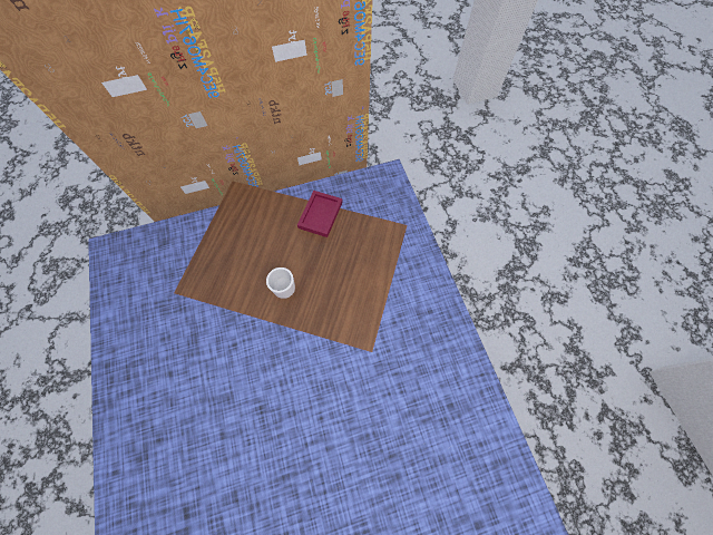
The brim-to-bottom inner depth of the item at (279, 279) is 0.039 m.
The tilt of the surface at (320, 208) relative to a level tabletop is 0 degrees.
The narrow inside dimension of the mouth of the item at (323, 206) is 0.055 m.
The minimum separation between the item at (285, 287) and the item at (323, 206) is 0.116 m.
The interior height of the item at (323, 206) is 0.008 m.
